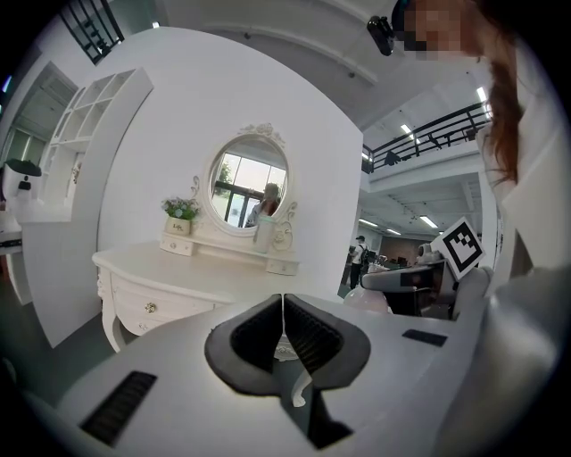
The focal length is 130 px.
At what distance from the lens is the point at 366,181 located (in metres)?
2.879

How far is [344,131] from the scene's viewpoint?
3.048ft

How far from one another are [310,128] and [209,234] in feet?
3.144

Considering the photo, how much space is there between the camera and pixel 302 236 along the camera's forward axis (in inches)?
33.12

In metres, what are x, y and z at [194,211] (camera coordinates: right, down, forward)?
(-0.452, -0.083, 0.603)

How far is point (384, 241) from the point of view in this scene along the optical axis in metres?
5.147

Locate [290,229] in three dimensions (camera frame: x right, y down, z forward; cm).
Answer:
(4.0, 0.9, 80.4)

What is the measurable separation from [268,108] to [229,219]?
2.547 feet

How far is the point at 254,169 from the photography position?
0.761 meters

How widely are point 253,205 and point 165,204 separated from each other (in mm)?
458

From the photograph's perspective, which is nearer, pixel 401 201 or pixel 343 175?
pixel 343 175

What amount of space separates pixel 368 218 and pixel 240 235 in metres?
5.079

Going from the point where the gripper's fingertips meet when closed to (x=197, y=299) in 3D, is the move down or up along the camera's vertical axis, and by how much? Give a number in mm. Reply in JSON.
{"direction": "down", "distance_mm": 154}

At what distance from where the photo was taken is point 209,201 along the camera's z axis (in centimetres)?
67.3

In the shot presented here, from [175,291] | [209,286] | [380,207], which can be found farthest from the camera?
[380,207]

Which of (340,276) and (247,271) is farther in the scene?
(340,276)

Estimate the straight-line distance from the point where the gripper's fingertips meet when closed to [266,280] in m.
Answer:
0.486

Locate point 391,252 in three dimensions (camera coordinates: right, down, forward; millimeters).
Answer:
(4622, 1024, 4856)

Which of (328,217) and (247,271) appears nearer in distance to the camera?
(247,271)

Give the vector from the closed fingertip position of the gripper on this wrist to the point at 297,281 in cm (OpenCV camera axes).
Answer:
(6.0, 20.9, 52.5)

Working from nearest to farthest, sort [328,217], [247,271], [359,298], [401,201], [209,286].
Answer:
[359,298]
[209,286]
[247,271]
[328,217]
[401,201]

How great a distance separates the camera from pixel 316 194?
858 millimetres

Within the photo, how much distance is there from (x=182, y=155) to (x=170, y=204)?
0.341 m

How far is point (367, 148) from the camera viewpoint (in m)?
3.006

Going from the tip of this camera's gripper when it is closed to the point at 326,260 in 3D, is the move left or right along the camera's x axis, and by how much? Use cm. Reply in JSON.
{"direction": "right", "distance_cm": 29.8}

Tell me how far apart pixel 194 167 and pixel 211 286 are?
0.649 meters

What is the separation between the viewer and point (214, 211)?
687 millimetres
